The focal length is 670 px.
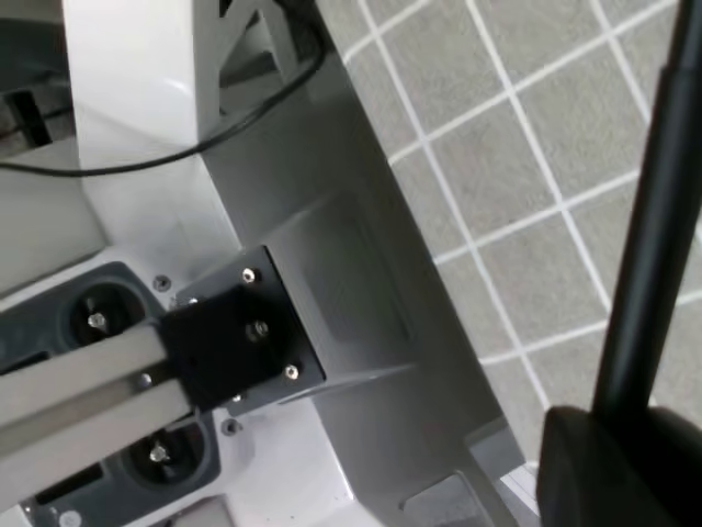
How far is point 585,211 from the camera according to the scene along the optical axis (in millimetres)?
298

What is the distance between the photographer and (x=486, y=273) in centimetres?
33.0

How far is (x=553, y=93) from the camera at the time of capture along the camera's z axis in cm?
29.7

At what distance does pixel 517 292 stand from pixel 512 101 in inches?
3.53

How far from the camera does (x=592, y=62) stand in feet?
0.938

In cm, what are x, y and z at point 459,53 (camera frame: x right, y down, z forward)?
(5.6, -10.7, 31.3)

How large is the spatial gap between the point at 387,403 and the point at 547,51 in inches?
7.89

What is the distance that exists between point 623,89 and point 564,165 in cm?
3.8

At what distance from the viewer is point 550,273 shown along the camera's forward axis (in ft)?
1.027

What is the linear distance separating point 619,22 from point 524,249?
4.08 inches

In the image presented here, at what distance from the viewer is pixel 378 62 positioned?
0.332 m

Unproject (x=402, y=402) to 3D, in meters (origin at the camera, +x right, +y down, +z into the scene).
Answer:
(0.035, 0.067, 0.375)

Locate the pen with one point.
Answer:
(655, 230)

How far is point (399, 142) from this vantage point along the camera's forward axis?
0.336 meters

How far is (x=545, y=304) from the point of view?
12.50 inches
